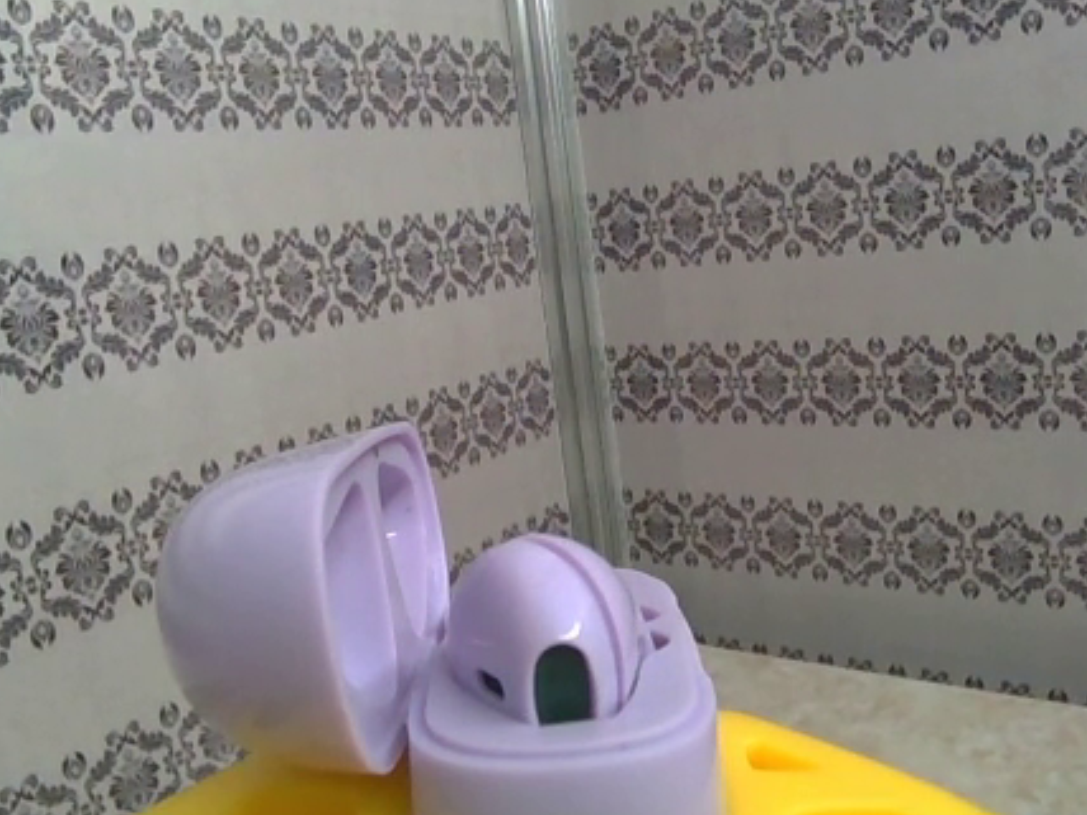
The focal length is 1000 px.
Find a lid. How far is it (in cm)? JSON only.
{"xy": [303, 569], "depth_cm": 6.2}
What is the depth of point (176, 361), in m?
0.596
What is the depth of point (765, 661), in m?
0.774
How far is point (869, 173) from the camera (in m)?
0.728
